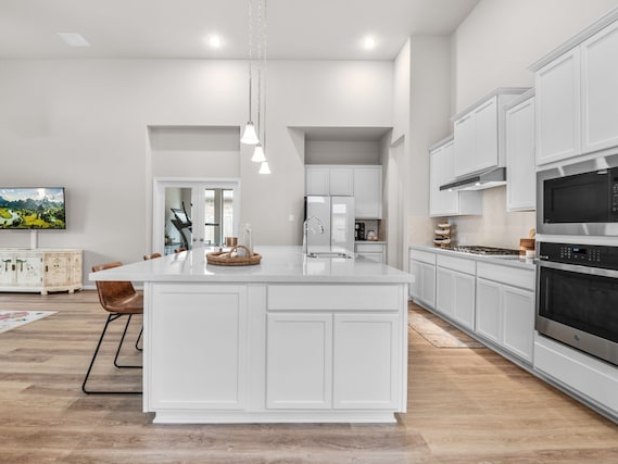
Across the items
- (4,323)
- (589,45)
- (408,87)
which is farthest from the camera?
(408,87)

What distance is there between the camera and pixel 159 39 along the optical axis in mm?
5863

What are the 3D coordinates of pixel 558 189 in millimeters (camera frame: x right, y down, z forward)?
(1615, -275, 2632)

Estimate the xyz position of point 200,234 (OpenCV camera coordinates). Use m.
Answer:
(-1.93, 0.04, 6.94)

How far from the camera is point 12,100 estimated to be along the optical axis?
6483mm

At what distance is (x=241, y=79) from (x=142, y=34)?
162cm

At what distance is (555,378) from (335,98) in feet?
17.1

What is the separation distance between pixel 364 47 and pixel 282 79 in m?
1.39

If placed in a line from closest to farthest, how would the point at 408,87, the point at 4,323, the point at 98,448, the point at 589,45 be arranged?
the point at 98,448 < the point at 589,45 < the point at 4,323 < the point at 408,87

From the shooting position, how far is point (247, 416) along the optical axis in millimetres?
2112

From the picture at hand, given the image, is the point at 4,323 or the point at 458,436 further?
the point at 4,323

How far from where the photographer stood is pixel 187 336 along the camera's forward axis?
6.81ft

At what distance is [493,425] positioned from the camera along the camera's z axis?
7.22 feet

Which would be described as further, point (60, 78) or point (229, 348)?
point (60, 78)

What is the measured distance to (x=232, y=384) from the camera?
6.86 feet

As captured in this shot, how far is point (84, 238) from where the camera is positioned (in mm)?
6563

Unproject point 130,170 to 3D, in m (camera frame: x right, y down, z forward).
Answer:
(-2.99, -1.04, 6.53)

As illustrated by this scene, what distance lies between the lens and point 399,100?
6.32 meters

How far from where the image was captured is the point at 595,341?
2.29 meters

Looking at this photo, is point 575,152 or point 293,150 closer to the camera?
point 575,152

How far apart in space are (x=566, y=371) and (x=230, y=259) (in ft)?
7.20

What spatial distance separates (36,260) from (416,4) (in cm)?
652

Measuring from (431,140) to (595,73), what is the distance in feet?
11.3
